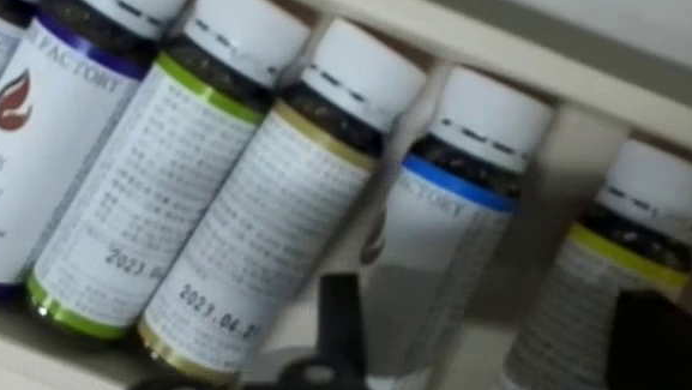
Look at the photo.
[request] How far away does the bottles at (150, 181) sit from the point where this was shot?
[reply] 168 millimetres
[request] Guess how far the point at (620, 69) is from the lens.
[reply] 179 millimetres
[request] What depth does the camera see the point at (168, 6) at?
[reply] 167 millimetres
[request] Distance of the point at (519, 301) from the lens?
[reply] 188 millimetres
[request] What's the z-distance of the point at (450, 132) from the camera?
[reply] 166 millimetres
